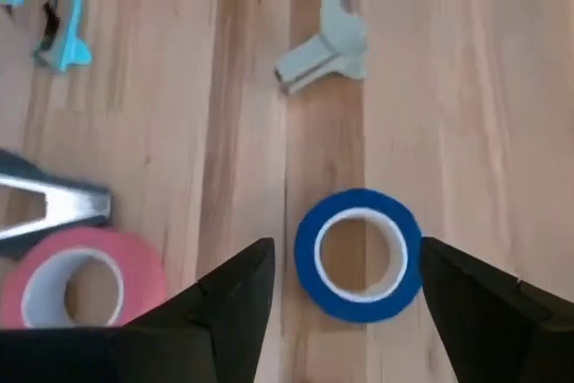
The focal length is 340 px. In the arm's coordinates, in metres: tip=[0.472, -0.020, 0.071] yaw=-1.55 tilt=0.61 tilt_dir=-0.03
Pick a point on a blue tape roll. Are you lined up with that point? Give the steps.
Blue tape roll: at (360, 304)
Going straight down, the gripper lands at: (335, 262)
Error right in the image ≈ 0.010 m
Error up in the image ≈ -0.020 m
Image right, in the arm's axes = (cos(yaw), sin(yaw)) = (cos(-1.55), sin(-1.55)) = (0.021, -1.000)
Image up, in the arm's axes = (-sin(yaw), cos(yaw)) = (1.000, 0.021)
Move = error right × image right + error up × image up = 0.010 × (0.021, -1.000) + (-0.020) × (1.000, 0.021) = (-0.020, -0.010) m
New position = tip + move = (0.472, -0.020) + (-0.020, -0.010) = (0.452, -0.030) m
Length of the move = √((-0.020)² + (-0.010)²) = 0.022 m
Lined up (within 0.02 m)? 0.022 ≥ 0.02, so no
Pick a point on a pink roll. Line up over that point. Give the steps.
Pink roll: at (79, 287)
Going straight down, the gripper lands at: (335, 262)
Error right in the image ≈ -0.129 m
Error up in the image ≈ -0.013 m
Image right, in the arm's axes = (cos(yaw), sin(yaw)) = (cos(-1.55), sin(-1.55)) = (0.021, -1.000)
Image up, in the arm's axes = (-sin(yaw), cos(yaw)) = (1.000, 0.021)
Move = error right × image right + error up × image up = -0.129 × (0.021, -1.000) + (-0.013) × (1.000, 0.021) = (-0.016, 0.129) m
New position = tip + move = (0.472, -0.020) + (-0.016, 0.129) = (0.456, 0.109) m
Length of the move = √((-0.016)² + 0.129²) = 0.130 m
Lined up before moving (within 0.02 m)? 0.130 ≥ 0.02, so no
